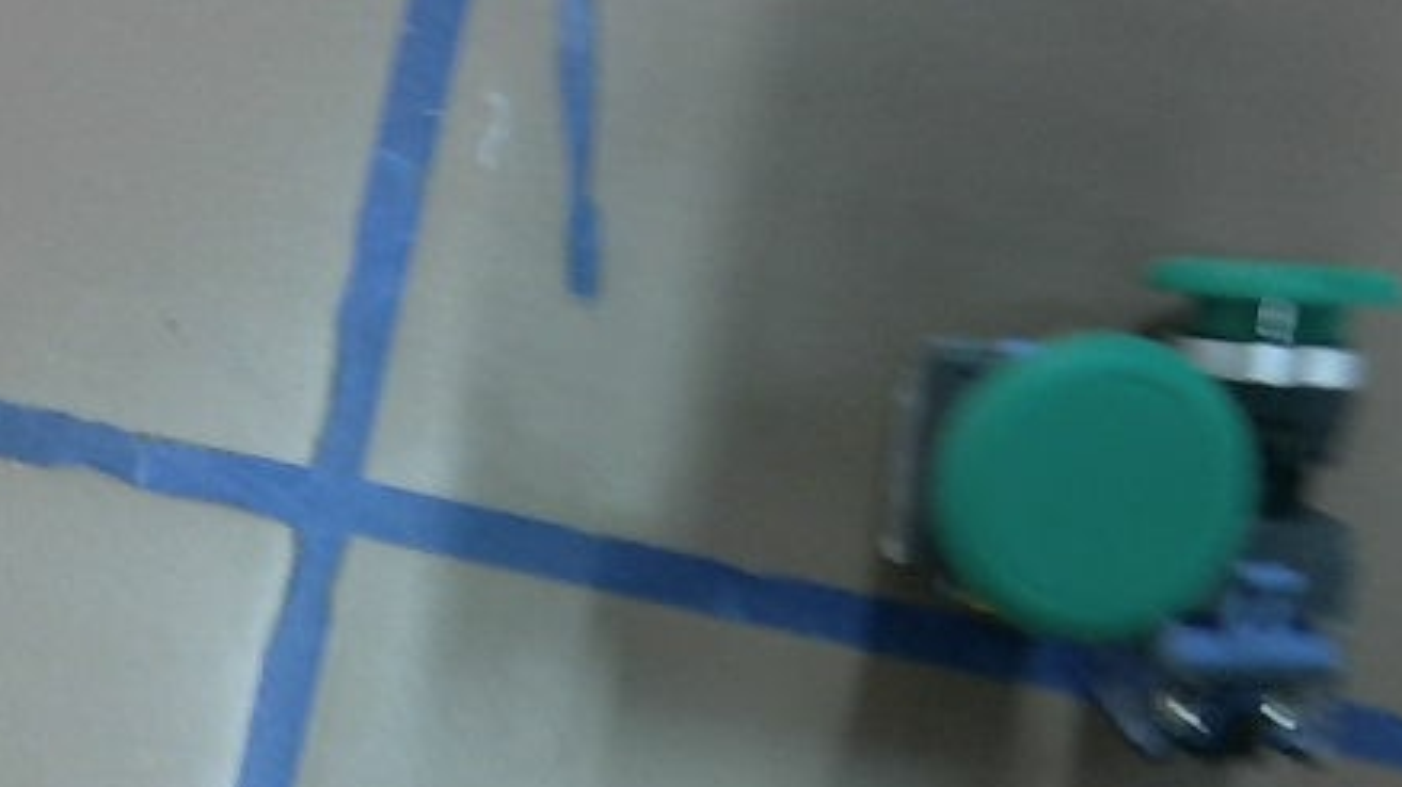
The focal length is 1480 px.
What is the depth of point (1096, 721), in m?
0.26
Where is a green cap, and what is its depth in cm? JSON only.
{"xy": [1096, 487], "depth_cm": 18.1}
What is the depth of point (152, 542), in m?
0.25
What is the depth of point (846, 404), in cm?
25.4
